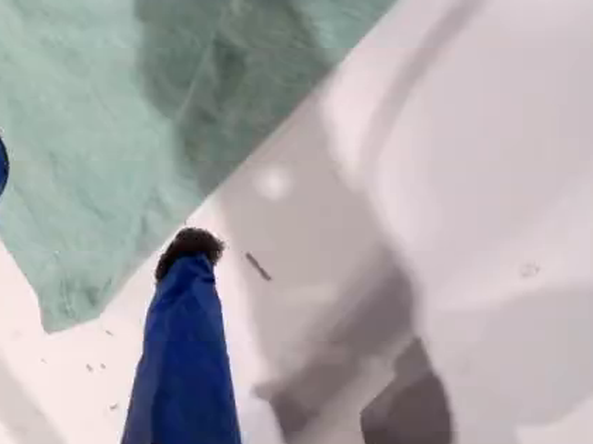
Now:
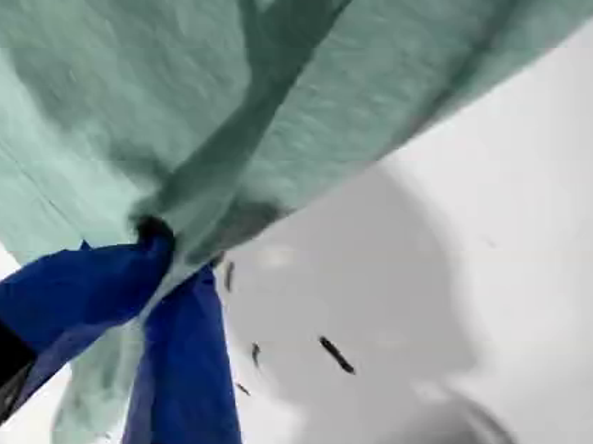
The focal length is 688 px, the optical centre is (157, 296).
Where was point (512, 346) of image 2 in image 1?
[392, 219]
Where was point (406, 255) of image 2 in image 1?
[318, 153]
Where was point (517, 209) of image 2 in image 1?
[380, 110]
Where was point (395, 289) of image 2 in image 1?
[314, 181]
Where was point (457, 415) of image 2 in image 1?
[365, 288]
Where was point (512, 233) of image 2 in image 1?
[380, 128]
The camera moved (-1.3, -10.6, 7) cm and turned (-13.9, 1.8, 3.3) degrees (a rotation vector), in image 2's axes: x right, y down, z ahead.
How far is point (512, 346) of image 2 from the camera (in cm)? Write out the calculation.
In image 1: (392, 219)
Lens distortion: small
Corrected for the turn = (392, 219) rotated by (13.9, -1.8, -3.3) degrees = (372, 30)
Disparity in y = 30 - 346 = -316 px
Pixels from centre = 30 - 296 = -266 px
Depth = (focal length × move down - pixels from centre × move ahead) / disparity = (688 × (-10.6) - (-266) × 7) / (-316) = (-7292.8 - (-1862)) / (-316) = -5430.8 / (-316) = 17.2 cm
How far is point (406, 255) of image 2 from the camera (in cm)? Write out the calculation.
In image 1: (318, 153)
Lens distortion: small
Corrected for the turn = (318, 153) rotated by (13.9, -1.8, -3.3) degrees = (294, -42)
Disparity in y = -42 - 255 = -297 px
Pixels from centre = -42 - 296 = -338 px
Depth = (focal length × move down - pixels from centre × move ahead) / disparity = (688 × (-10.6) - (-338) × 7) / (-297) = (-7292.8 - (-2366)) / (-297) = -4926.8 / (-297) = 16.6 cm
